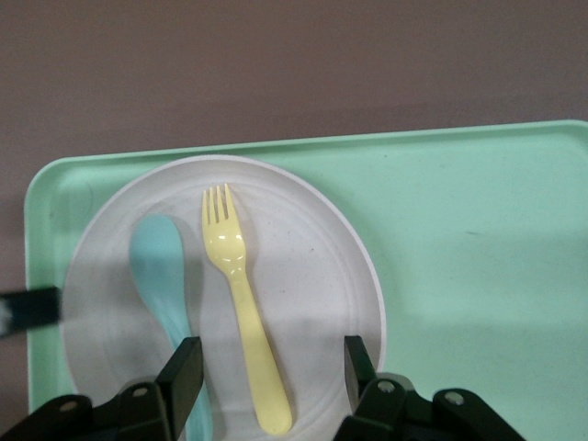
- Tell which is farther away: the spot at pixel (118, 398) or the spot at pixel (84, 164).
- the spot at pixel (84, 164)
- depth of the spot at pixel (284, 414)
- 21.1 cm
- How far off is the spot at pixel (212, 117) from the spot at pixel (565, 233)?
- 22.9 cm
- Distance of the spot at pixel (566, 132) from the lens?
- 20.5 cm
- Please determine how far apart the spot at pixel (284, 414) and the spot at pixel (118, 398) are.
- 12.8 cm
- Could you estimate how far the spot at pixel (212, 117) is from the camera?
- 23.8 cm
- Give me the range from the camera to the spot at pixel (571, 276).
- 20.4 cm
